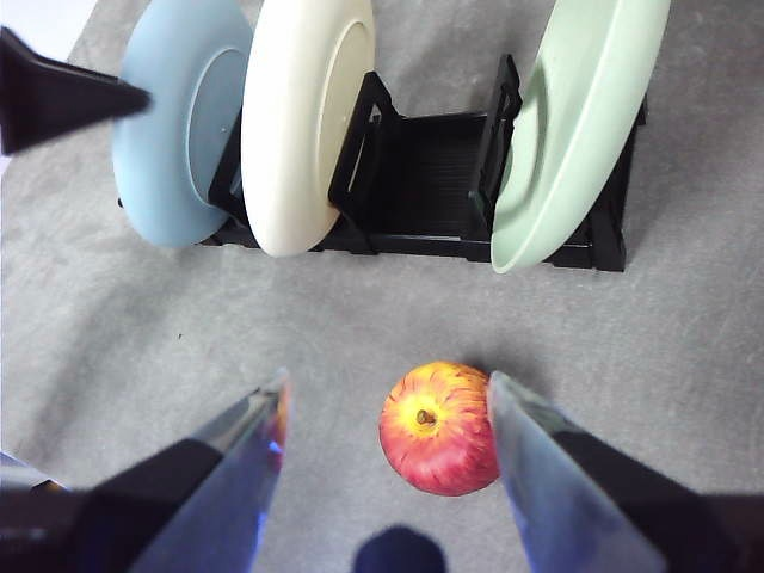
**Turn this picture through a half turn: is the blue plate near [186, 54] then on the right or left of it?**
right

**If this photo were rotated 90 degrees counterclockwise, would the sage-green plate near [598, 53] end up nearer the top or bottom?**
top

